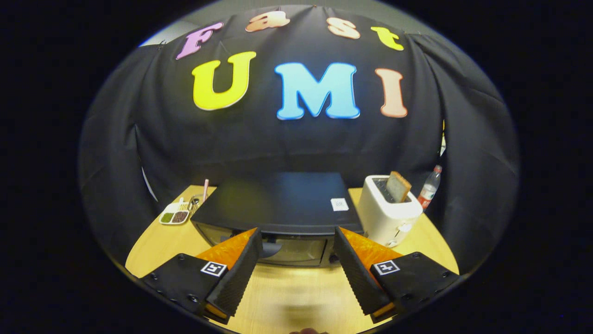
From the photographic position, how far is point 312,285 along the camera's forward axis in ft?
0.808

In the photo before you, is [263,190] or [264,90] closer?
[263,190]

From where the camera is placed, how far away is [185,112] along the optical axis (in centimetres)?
51.3

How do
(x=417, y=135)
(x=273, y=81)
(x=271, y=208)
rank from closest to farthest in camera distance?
(x=271, y=208), (x=273, y=81), (x=417, y=135)

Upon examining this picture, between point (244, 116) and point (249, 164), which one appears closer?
point (244, 116)

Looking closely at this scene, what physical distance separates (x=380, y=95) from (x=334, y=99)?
256 millimetres

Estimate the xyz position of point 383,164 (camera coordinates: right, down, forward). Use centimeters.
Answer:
(44.8, -5.3, 72.9)

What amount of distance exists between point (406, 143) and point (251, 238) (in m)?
0.880

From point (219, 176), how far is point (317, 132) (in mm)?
525

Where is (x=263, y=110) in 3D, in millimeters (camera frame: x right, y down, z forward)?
(-156, -307, 589)

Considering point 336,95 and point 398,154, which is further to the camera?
point 398,154

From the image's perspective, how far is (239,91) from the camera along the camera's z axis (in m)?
0.514

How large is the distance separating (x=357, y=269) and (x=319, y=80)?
0.726 metres

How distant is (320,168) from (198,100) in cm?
70.4

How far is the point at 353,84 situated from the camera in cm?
56.2

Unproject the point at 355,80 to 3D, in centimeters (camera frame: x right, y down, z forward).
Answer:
(26.1, -50.1, 55.4)

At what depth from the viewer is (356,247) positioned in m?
0.101

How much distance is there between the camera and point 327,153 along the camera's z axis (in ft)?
2.265

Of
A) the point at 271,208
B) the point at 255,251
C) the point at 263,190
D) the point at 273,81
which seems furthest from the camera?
the point at 273,81

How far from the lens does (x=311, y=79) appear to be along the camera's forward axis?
0.547m

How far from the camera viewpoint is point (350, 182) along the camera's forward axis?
757mm

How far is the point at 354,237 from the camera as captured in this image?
118mm

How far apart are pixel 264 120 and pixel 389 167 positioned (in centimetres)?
70.0
